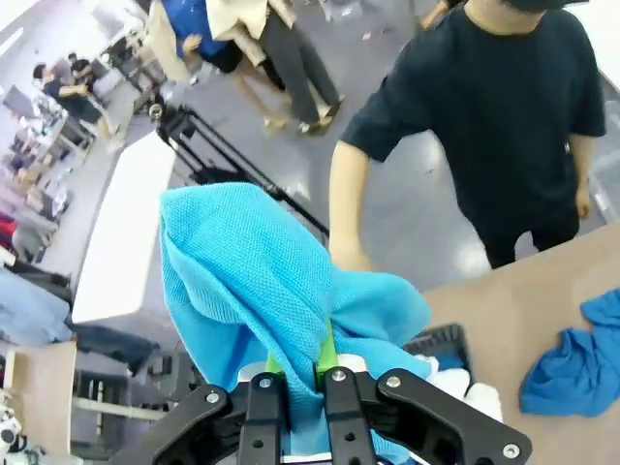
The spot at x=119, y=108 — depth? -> about 5.04 m
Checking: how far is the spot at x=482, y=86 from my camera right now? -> about 0.55 m
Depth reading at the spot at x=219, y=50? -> about 2.09 m
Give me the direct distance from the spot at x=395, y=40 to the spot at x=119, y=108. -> about 4.60 m
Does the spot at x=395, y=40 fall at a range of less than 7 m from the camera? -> yes
